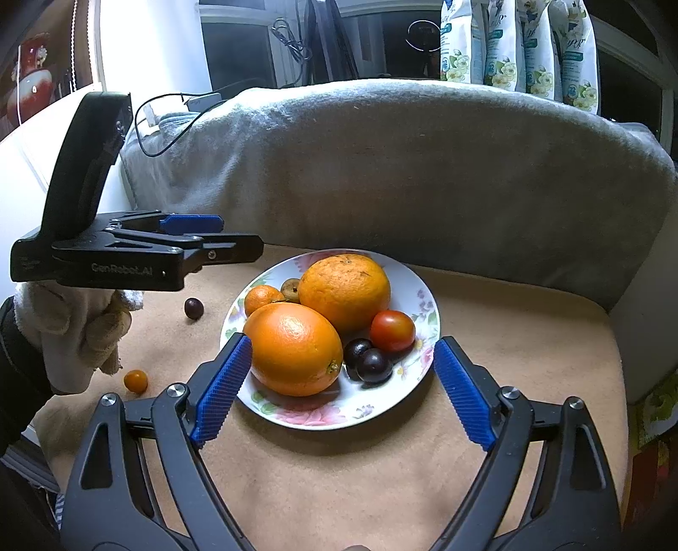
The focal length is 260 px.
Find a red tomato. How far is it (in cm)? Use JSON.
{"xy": [392, 332], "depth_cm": 17.4}
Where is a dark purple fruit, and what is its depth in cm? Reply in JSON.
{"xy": [375, 368], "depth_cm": 16.4}
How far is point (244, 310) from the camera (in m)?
0.228
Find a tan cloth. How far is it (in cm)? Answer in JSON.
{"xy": [384, 482], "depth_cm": 12.4}
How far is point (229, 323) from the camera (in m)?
0.212
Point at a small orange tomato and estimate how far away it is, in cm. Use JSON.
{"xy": [135, 379], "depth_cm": 18.0}
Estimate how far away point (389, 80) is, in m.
0.168
